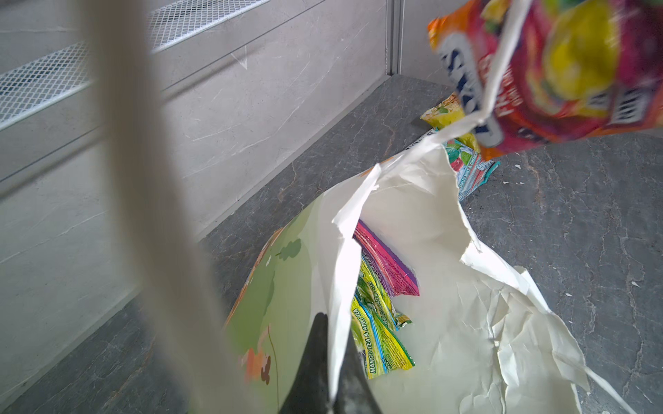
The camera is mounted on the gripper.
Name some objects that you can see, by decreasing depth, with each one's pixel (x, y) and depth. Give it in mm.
1. pink candy packet: [397, 279], 262 mm
2. yellow green candy packet: [382, 352], 259 mm

